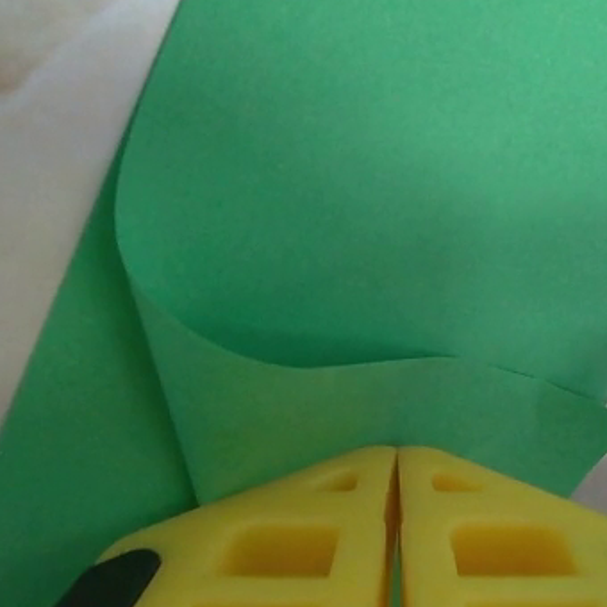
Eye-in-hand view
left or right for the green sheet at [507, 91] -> right
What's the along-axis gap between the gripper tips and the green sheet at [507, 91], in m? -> roughly 0.013 meters
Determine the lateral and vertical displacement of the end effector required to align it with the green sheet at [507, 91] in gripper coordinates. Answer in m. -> right: 0.013 meters, up: 0.049 meters
